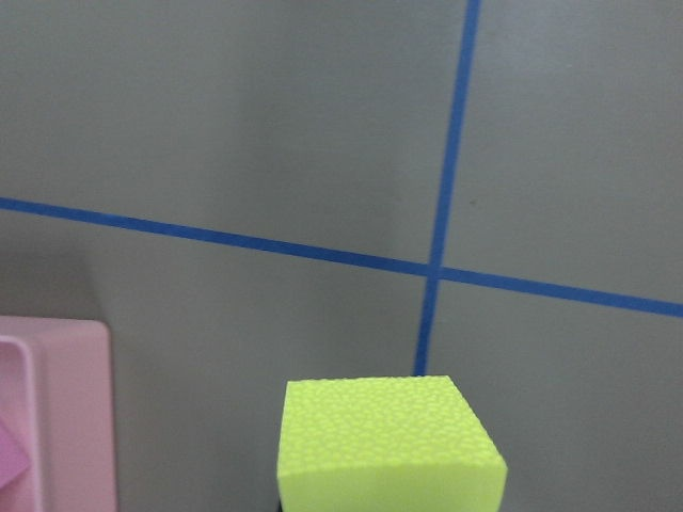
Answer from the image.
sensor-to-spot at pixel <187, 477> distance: 39.6 cm.
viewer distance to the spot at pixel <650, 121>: 33.6 cm.
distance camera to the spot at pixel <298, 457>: 10.7 cm.
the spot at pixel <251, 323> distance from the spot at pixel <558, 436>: 24.2 cm.
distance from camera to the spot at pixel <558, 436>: 35.7 cm.
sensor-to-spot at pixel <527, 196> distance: 34.9 cm.
